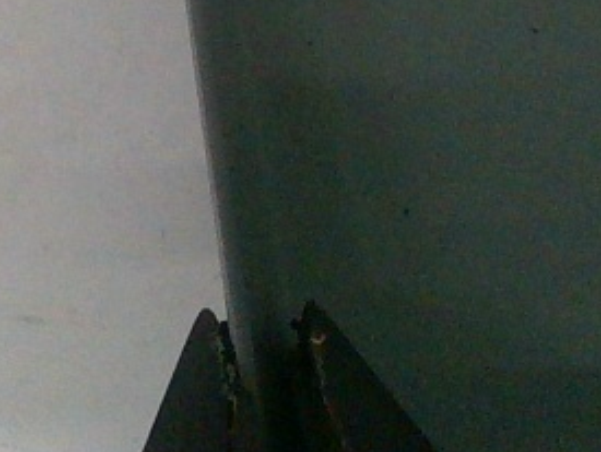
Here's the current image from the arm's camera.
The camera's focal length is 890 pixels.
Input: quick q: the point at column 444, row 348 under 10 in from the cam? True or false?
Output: True.
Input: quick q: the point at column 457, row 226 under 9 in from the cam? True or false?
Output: True.
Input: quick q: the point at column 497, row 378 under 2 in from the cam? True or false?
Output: False.
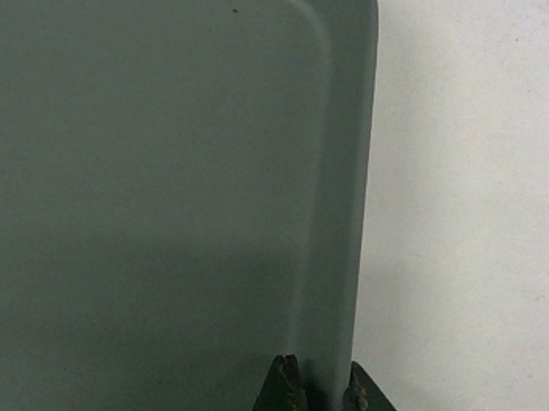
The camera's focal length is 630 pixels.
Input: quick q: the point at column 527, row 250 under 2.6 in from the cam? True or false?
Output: False.
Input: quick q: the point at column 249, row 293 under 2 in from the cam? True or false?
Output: False.
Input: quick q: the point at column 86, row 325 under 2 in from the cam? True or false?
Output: False.
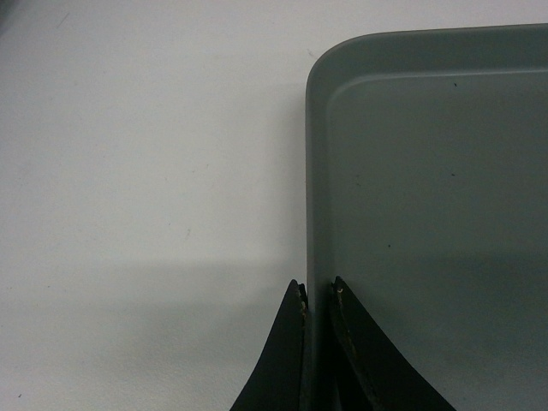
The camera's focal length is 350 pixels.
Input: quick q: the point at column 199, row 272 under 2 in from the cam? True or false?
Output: False.
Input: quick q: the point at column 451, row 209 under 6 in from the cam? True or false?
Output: True.
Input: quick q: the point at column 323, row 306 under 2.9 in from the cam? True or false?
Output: False.
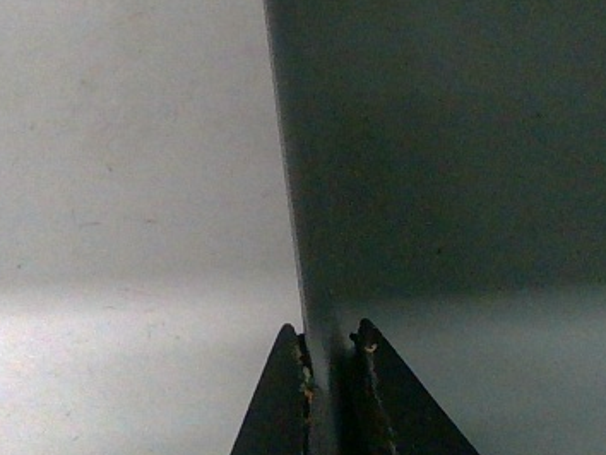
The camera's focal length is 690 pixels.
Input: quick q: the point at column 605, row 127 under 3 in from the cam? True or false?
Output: False.
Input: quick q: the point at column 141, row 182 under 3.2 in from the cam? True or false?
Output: False.
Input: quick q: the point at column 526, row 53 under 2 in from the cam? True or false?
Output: False.
